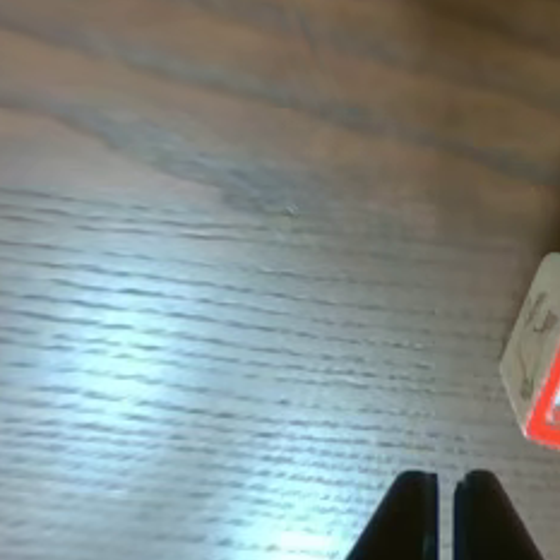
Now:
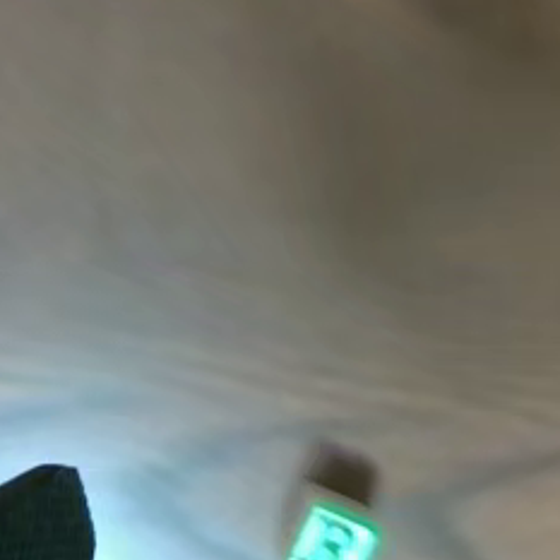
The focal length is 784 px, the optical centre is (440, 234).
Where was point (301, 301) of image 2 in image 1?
out of view
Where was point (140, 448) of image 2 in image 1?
out of view
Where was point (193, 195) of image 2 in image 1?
out of view
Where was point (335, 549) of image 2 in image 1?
out of view
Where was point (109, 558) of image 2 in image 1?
out of view
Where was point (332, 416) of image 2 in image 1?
out of view
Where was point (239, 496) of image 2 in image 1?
out of view
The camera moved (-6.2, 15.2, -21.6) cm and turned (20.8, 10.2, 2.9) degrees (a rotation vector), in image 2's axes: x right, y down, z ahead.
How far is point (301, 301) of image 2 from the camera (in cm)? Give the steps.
In image 1: out of view, so can't triangulate
Depth ≈ 32.9 cm
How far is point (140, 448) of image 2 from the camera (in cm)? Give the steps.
In image 1: out of view, so can't triangulate
Depth ≈ 30.7 cm
